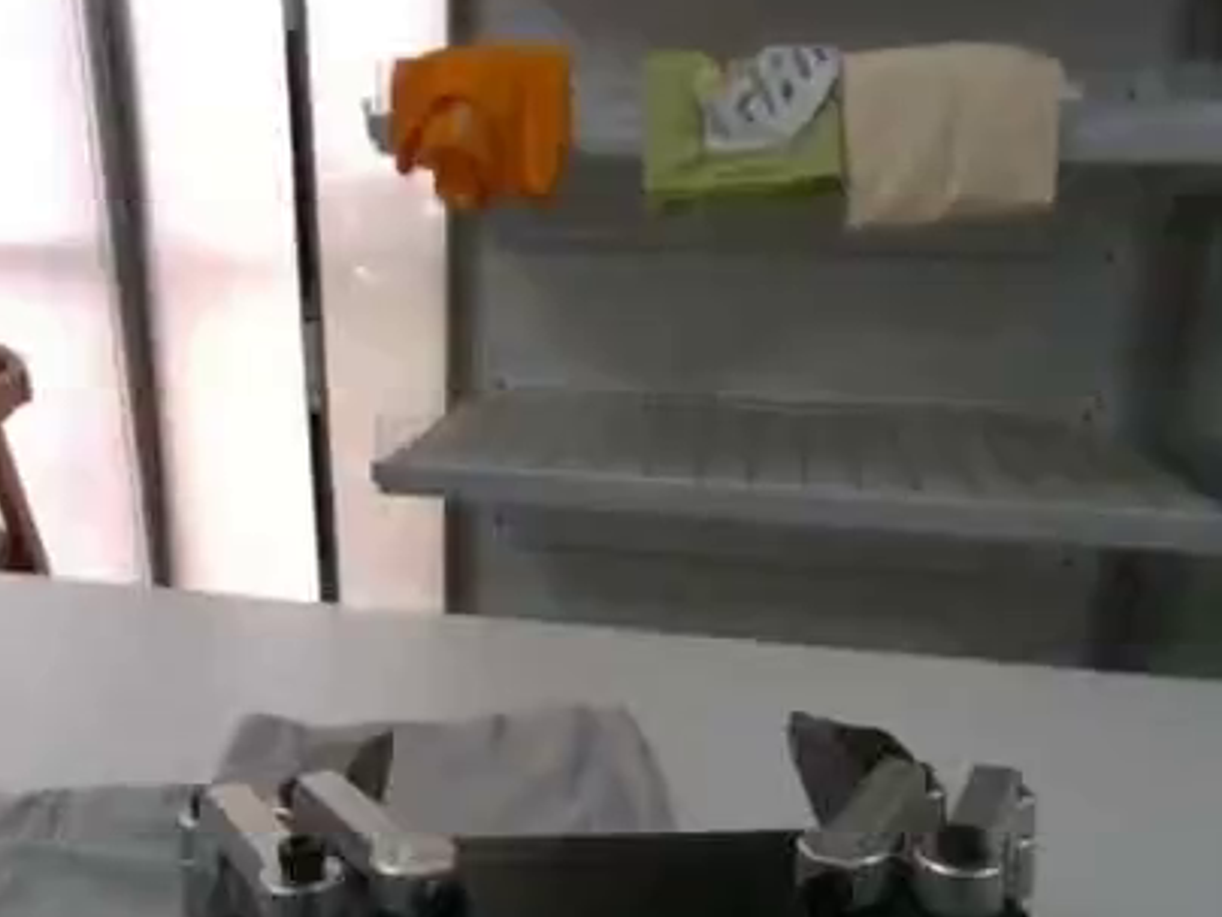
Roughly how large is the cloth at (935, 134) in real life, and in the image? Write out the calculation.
True size ~ 19.3 cm
Endpoints: (844, 139), (1058, 128)
Size in pixels = sqrt((1058 - 844)**2 + (139 - 128)**2) = 214 px
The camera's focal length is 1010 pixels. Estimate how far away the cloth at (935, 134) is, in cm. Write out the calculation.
Distance = focal length * true size / size in pixels = 1010 * 19.3 / 214 = 91.1 cm
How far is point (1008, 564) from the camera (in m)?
1.370
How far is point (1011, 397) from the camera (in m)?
1.339
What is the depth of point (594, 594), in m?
1.510
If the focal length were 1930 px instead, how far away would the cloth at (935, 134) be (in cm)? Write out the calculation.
Distance = focal length * true size / size in pixels = 1930 * 19.3 / 214 = 174.1 cm
